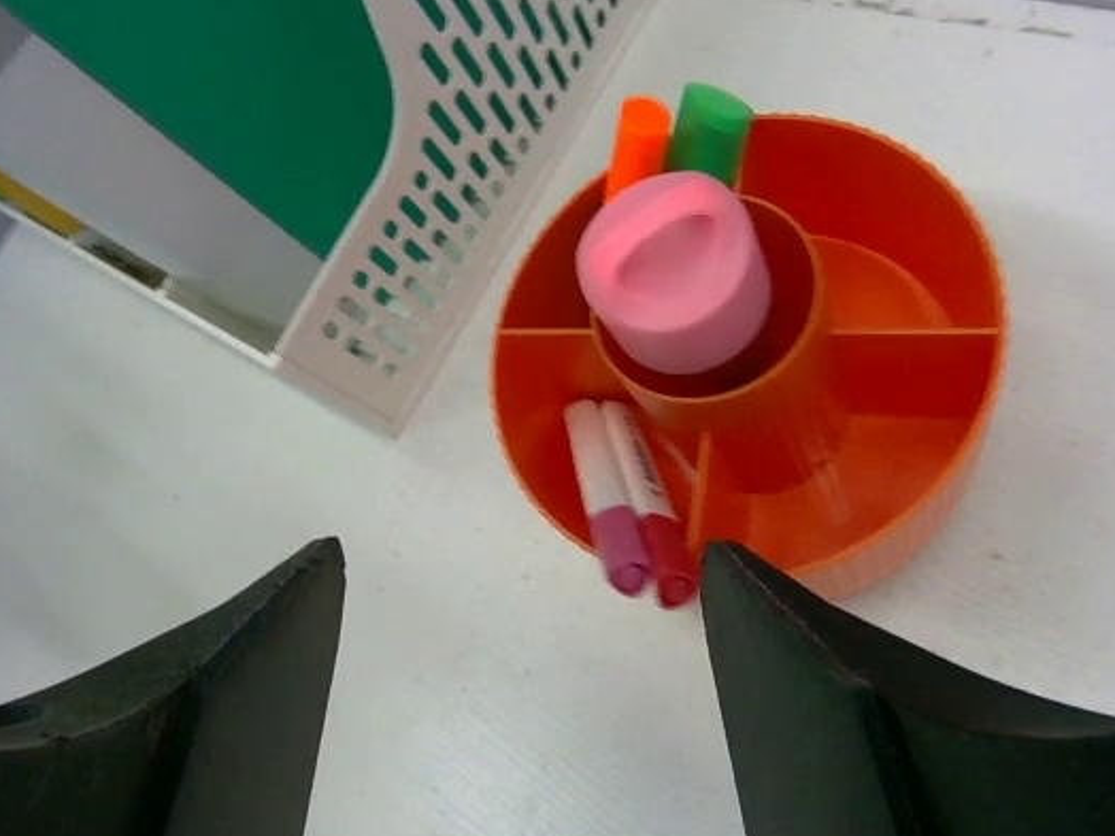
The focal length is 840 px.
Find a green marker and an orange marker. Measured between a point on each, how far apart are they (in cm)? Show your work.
Green marker: at (713, 122), depth ≈ 24.8 cm
Orange marker: at (645, 122), depth ≈ 25.3 cm
Difference across the image ≈ 2.0 cm
Depth difference = 25.3 - 24.8 = 0.5 cm
Total distance = √(difference across the image² + depth difference²) = √(2.0² + 0.5²) = 2.1 cm
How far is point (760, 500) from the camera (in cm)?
30.2
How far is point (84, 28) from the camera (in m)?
0.260
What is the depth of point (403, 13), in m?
0.301
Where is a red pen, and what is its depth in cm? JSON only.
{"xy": [675, 569], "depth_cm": 21.8}
